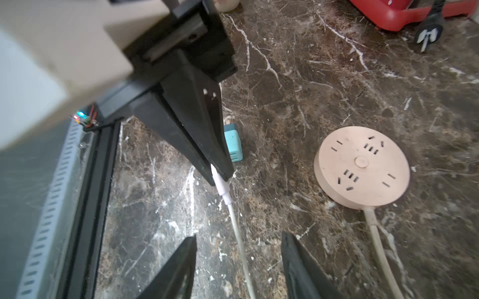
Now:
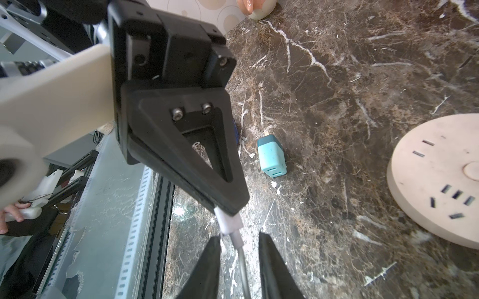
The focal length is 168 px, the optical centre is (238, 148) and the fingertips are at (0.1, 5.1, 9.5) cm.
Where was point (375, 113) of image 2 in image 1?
[309, 118]
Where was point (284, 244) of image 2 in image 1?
[238, 219]
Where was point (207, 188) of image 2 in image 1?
[217, 157]
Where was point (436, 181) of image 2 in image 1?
[341, 167]
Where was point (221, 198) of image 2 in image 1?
[224, 167]
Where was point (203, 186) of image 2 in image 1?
[214, 156]
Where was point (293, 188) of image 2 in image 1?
[247, 172]
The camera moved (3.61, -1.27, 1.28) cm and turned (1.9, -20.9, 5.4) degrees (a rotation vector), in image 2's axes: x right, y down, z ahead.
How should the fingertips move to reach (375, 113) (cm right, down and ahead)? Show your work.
Match in image 1: (309, 118)
Lens distortion: small
Without the rotation = (309, 118) rotated by (-1.9, 20.9, -5.4) degrees = (394, 105)
Disparity in x = 394 - 375 = 19 px
Pixels from centre = 394 - 238 = 156 px
Depth = (focal length × move right - pixels from centre × move ahead) / disparity = (168 × 3.61 - 156 × 1.28) / 19 = (606.48 - 199.68) / 19 = 406.8 / 19 = 21.4 cm
Right of the camera ≈ 17.5 cm
Down from the camera ≈ -4.2 cm
Offset = (right, down, depth) - fingertips = (17.5, -4.2, 21.4) - (0.1, 5.1, 9.5) = (17.4, -9.3, 11.9) cm
Would closing now pinch that exact spot? no
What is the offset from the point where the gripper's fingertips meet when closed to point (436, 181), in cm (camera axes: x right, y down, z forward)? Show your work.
Match in image 1: (341, 167)
Lens distortion: small
Without the rotation = (341, 167) rotated by (-1.9, 20.9, -5.4) degrees = (460, 164)
Disparity in x = 460 - 436 = 24 px
Pixels from centre = 460 - 238 = 222 px
Depth = (focal length × move right - pixels from centre × move ahead) / disparity = (168 × 3.61 - 222 × 1.28) / 24 = (606.48 - 284.16) / 24 = 322.32 / 24 = 13.4 cm
Right of the camera ≈ 15.9 cm
Down from the camera ≈ 2.5 cm
Offset = (right, down, depth) - fingertips = (15.9, 2.5, 13.4) - (0.1, 5.1, 9.5) = (15.8, -2.6, 3.9) cm
Would closing now pinch that exact spot? no
